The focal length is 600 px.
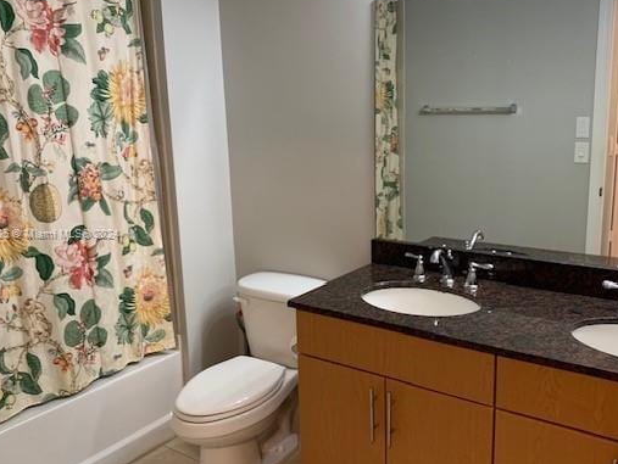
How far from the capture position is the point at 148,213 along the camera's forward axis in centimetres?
253

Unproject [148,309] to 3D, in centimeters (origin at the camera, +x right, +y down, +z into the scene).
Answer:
(-68, 33, 257)

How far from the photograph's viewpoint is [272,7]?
2522 mm

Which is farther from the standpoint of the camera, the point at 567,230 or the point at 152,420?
the point at 152,420

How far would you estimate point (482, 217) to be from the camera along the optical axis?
2165 mm

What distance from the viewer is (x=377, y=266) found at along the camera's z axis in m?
2.37

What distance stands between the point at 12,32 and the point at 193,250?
1110mm

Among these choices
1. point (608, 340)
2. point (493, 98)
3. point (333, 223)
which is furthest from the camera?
point (333, 223)

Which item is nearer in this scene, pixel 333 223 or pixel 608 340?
pixel 608 340

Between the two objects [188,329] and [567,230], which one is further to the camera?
[188,329]

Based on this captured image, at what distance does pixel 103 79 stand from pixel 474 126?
141 centimetres

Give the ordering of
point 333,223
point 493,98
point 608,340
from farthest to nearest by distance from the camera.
point 333,223
point 493,98
point 608,340

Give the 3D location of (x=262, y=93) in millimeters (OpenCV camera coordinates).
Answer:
(-202, -611, 2642)

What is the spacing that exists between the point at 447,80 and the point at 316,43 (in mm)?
589

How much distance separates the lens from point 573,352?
4.86 feet

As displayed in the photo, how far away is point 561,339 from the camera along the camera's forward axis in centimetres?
157

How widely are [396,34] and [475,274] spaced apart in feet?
3.07

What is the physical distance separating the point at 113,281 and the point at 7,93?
79cm

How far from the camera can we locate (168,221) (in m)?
2.65

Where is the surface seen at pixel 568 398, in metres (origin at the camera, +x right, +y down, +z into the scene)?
(0.65, 0.42, 1.47)

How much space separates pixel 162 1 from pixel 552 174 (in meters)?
1.66

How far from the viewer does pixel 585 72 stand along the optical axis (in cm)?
188

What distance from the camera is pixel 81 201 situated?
2.29 meters
